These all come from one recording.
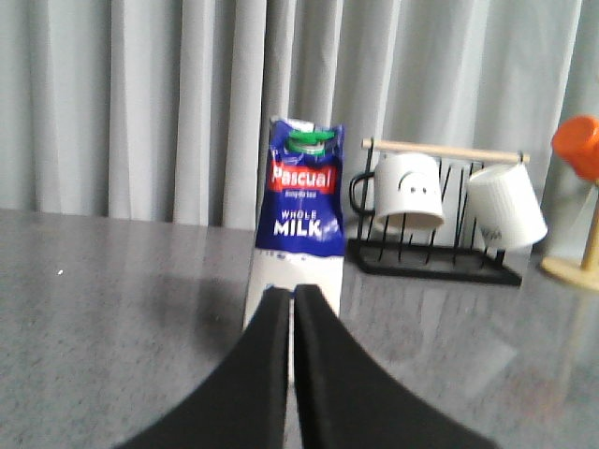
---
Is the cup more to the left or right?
Right.
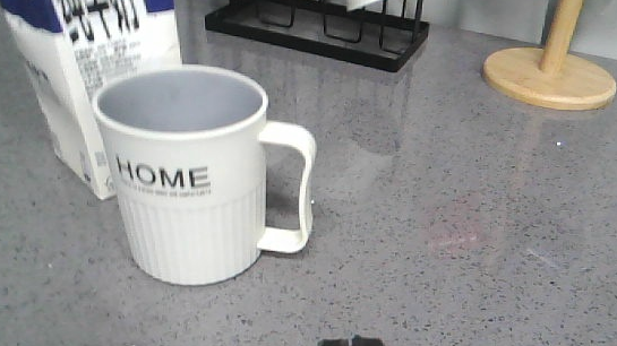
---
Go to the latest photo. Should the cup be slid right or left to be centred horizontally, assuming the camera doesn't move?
Right.
